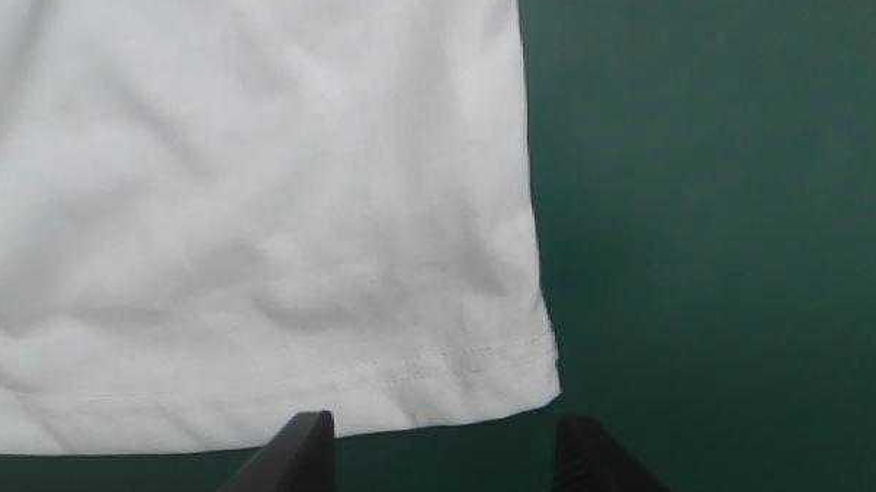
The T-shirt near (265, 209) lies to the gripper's left.
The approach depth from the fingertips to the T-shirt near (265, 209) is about 9.6 centimetres.
